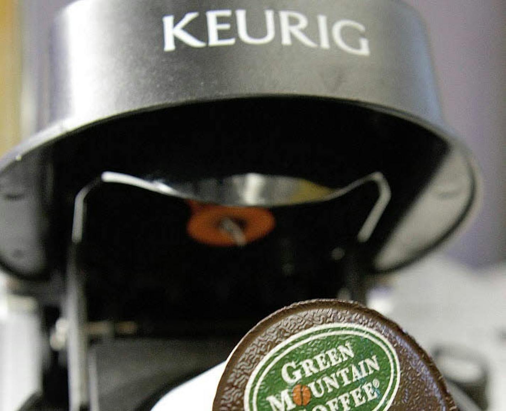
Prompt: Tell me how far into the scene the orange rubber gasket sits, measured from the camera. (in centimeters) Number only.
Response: 30.0

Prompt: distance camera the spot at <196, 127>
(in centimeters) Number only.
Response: 27.7

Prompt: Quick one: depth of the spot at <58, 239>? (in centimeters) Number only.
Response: 30.5

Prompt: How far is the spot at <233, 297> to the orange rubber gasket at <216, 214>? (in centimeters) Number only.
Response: 4.5

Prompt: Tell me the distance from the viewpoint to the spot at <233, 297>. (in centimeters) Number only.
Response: 33.6

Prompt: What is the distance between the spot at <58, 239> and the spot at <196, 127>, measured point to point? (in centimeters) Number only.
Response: 5.8

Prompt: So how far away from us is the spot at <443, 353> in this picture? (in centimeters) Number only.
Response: 35.4

